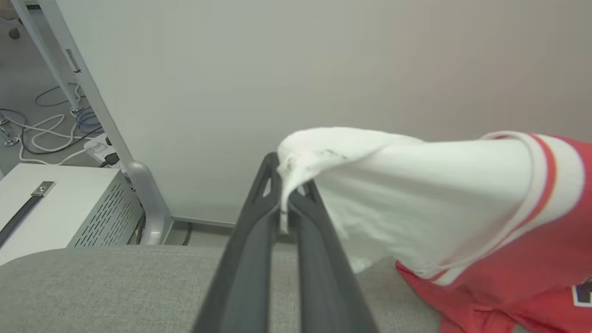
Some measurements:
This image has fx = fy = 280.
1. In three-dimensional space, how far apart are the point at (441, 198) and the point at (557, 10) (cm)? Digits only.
27
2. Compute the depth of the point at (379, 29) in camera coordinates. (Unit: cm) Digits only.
27
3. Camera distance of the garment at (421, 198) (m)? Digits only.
0.12
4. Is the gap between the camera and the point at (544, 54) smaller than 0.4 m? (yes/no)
Yes.
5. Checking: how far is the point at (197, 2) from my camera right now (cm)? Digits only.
27
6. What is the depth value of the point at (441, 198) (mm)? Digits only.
120
